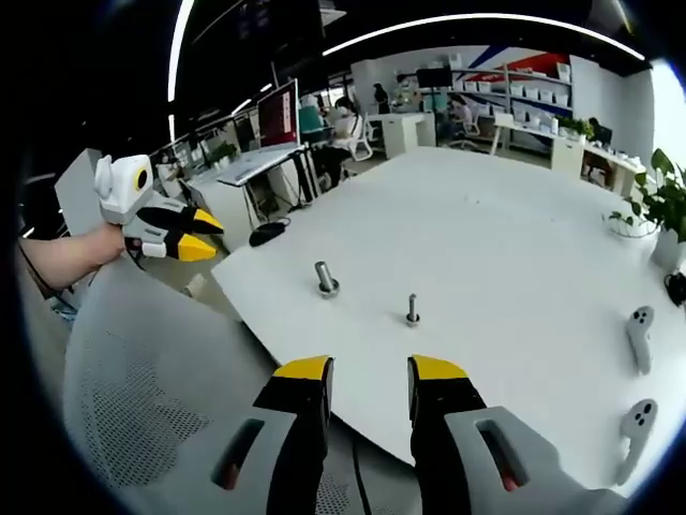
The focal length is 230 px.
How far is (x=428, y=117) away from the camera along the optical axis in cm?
348.4

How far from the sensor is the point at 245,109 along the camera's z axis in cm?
418.1

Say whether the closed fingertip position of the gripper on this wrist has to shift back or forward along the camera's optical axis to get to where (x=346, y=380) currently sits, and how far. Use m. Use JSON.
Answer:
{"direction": "forward", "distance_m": 0.134}

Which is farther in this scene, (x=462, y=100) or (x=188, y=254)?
(x=462, y=100)

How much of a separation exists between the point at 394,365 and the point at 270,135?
3.038 ft

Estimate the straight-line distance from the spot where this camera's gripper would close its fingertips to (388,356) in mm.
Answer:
173

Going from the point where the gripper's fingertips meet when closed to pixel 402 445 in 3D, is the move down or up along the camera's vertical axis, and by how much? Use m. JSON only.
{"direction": "down", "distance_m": 0.153}

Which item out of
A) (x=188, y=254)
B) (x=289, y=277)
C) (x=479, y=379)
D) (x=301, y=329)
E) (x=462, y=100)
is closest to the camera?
(x=188, y=254)

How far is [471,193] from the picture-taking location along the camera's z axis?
2.002ft

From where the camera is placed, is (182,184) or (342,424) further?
(182,184)

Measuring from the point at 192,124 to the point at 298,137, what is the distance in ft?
18.326

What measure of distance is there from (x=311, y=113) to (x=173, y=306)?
2.147 meters

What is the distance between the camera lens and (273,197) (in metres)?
2.779

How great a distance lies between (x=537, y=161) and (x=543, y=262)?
4.600 m

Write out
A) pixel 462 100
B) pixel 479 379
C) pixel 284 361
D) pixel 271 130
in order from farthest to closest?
1. pixel 462 100
2. pixel 271 130
3. pixel 284 361
4. pixel 479 379

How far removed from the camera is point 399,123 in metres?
3.246

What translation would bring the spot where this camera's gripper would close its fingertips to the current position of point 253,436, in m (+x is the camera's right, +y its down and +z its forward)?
(-0.047, 0.003, -0.077)

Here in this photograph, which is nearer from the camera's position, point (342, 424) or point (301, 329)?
point (342, 424)

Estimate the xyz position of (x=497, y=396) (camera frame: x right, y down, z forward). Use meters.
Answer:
(0.166, 0.170, 0.200)

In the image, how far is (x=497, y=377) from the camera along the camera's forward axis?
0.722 feet

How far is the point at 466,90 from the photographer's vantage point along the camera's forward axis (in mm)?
4087

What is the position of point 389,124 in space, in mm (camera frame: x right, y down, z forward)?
(484, -2246, 3370)

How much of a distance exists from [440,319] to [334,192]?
59.5 cm

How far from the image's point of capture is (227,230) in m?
2.002

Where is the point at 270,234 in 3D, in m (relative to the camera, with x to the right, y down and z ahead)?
(-0.245, -0.062, 0.579)

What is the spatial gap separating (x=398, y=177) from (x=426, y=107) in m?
4.134

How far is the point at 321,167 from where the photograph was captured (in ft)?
8.426
